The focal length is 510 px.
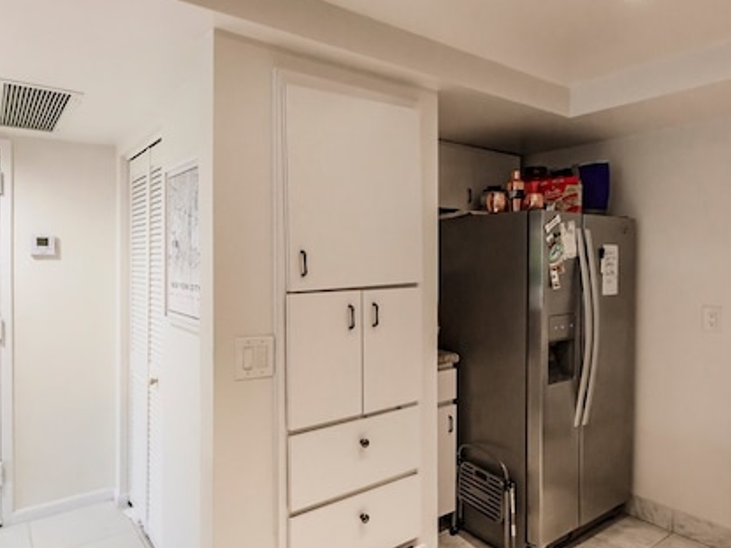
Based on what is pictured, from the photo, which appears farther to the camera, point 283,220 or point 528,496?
point 528,496

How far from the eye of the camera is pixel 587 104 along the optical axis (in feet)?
8.18

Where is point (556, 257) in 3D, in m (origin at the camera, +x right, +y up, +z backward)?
(0.88, 0.08, -2.40)

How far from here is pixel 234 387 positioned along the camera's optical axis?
162 centimetres

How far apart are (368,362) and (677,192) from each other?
2020 millimetres

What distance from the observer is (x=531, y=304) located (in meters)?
2.39

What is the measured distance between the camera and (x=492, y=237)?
8.32 ft

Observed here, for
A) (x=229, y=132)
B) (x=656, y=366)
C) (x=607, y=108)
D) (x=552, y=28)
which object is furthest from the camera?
(x=656, y=366)

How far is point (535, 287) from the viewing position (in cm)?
237

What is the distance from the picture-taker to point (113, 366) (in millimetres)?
2983

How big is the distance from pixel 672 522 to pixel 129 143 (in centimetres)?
358

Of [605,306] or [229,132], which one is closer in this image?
[229,132]

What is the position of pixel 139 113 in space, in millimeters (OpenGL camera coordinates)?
(-1038, 738, -2274)

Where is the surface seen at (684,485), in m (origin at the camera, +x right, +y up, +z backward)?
(1.68, -1.12, -2.79)

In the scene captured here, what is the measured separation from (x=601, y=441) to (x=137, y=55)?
9.14 ft

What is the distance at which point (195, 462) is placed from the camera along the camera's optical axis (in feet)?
6.03

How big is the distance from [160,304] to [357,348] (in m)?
0.99

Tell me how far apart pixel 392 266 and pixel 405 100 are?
2.15ft

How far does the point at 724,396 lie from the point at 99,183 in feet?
11.7

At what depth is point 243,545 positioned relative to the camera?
1648 mm

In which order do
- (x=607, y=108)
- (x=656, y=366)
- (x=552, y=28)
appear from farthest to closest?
(x=656, y=366) → (x=607, y=108) → (x=552, y=28)

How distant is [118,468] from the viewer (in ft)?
9.69
